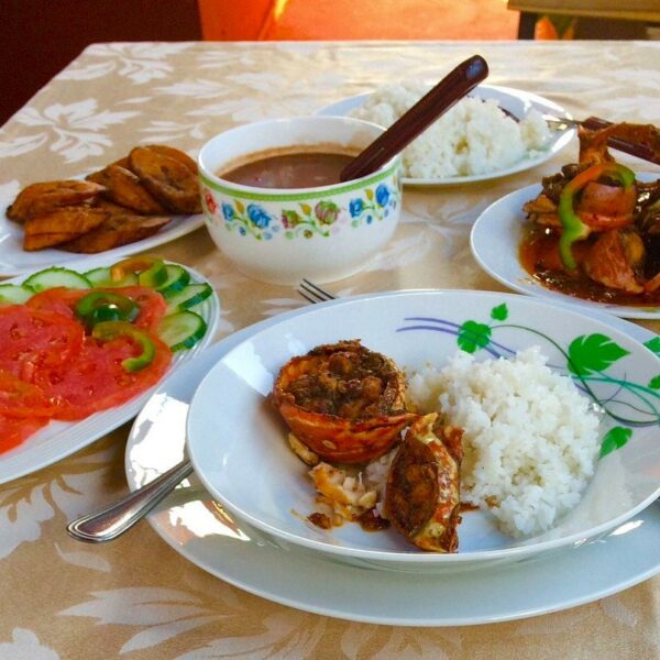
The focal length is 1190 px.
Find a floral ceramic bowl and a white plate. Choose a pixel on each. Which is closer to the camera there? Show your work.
Floral ceramic bowl: at (298, 213), depth: about 81.7 cm
White plate: at (506, 102), depth: about 112.1 cm
Compare the depths: 81.7 < 112.1
Closer: floral ceramic bowl
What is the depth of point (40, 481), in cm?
70.2
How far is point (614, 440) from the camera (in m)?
0.654
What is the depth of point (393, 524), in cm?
62.9
